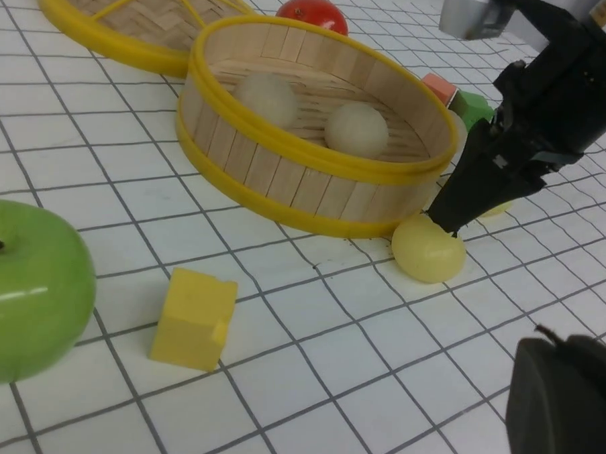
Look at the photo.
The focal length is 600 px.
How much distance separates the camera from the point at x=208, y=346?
Maybe 30.2 cm.
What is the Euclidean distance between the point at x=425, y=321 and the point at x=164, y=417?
About 18.6 cm, straight-line.
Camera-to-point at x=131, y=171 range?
I'd say 41.5 cm.
